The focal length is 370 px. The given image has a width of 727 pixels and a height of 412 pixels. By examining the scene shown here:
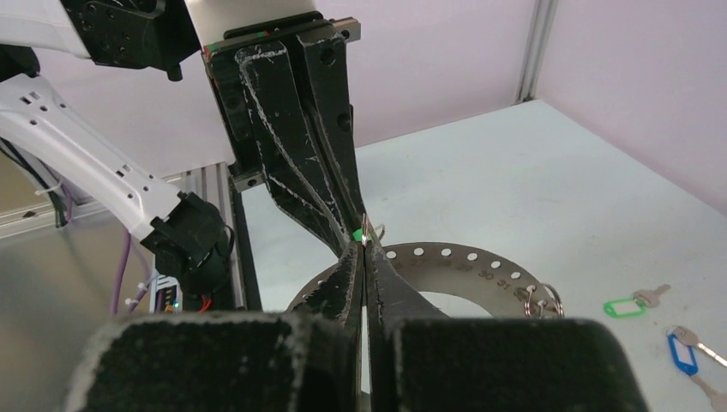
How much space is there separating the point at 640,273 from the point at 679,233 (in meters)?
0.11

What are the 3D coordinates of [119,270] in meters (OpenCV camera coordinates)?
(-0.378, 0.096, 0.559)

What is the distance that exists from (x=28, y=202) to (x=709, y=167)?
120.6cm

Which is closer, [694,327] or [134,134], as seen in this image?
[694,327]

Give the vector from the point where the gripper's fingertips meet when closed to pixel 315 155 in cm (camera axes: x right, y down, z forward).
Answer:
(-2.4, -4.3, 3.3)

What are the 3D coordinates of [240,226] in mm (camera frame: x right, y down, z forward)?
(-216, 32, 631)

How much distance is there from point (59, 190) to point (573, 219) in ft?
2.90

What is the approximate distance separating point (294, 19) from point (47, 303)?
61.5 cm

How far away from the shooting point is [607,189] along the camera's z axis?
2.052 feet

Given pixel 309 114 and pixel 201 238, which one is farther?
pixel 201 238

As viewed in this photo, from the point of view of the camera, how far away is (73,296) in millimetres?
545

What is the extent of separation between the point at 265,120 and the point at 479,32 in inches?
29.36

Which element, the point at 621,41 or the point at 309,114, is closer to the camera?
the point at 309,114

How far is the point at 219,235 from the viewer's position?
472mm

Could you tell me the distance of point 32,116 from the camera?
362 mm

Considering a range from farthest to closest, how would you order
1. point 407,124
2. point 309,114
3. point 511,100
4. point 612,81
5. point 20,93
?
point 511,100, point 407,124, point 612,81, point 20,93, point 309,114

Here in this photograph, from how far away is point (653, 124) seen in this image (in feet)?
2.08

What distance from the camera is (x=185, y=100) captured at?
0.67 metres

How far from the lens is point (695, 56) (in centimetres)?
54.7

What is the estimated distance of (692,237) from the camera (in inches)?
21.17

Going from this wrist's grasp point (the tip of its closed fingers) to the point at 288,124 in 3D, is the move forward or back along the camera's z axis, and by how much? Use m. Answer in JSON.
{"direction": "forward", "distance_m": 0.024}

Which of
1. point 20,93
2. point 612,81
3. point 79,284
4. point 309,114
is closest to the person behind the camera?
point 309,114

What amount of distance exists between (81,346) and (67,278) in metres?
0.15

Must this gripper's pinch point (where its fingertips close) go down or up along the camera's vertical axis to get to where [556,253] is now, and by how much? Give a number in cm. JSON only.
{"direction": "down", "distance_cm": 5.0}

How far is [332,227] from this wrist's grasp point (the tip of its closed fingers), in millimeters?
44

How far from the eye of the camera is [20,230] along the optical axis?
2.189 ft

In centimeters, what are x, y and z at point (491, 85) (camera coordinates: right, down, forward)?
(29.8, -29.1, 87.5)
